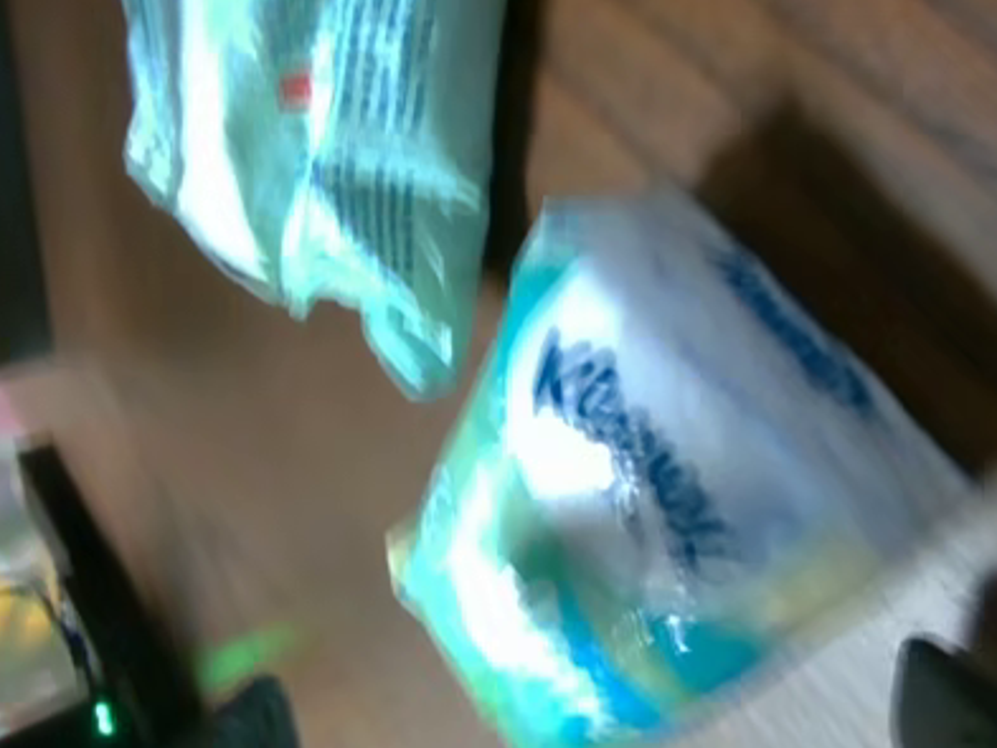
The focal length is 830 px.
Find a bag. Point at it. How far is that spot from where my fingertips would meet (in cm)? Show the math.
Where the fingertips would meet: pixel (569, 726), depth ≈ 9.5 cm
Bag: pixel (688, 480), depth ≈ 8.4 cm
Ahead = object depth - fingertip depth = 8.4 - 9.5 = -1.1 cm
Right of the fingertips ≈ 1.2 cm
Down from the fingertips ≈ -2.9 cm
Straight-line distance = √(ahead² + right² + down²) = √((-1.1)² + 1.2² + (-2.9)²) = 3.3 cm
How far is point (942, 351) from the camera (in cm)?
9.2
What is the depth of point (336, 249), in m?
0.13
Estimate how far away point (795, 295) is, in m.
0.10
